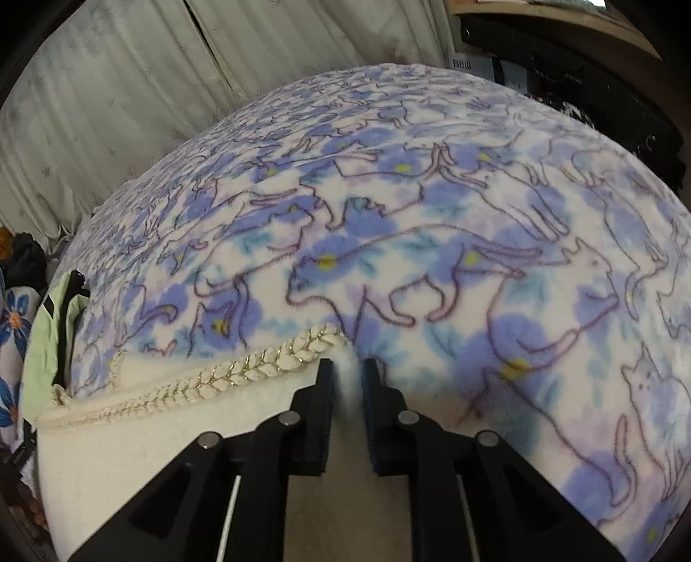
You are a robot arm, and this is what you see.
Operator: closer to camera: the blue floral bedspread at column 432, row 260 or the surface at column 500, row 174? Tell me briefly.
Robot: The blue floral bedspread at column 432, row 260, it seems.
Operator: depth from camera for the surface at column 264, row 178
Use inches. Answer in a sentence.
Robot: It's about 11 inches away.
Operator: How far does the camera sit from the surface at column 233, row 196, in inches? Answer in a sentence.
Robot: The camera is 11 inches from the surface at column 233, row 196.
